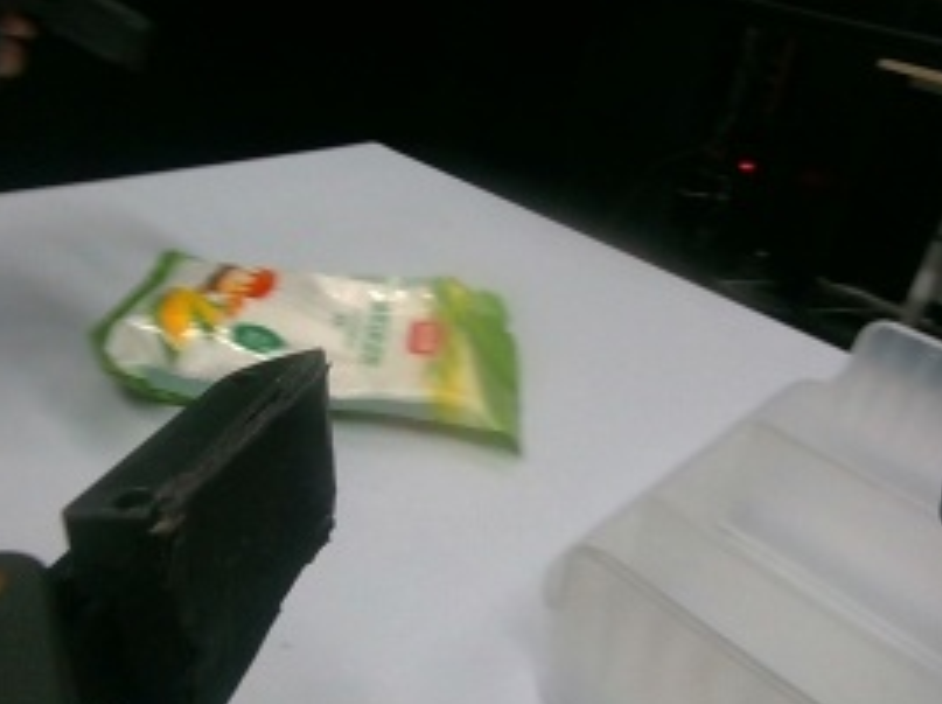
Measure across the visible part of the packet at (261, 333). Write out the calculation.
Physical span ≈ 20.5 cm
Opposite edges: (109, 313), (515, 367)
Span in pixels = √((515 − 109)² + (367 − 313)²) = 410 px
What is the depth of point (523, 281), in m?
0.558
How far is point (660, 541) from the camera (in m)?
0.275
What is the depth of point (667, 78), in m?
1.754
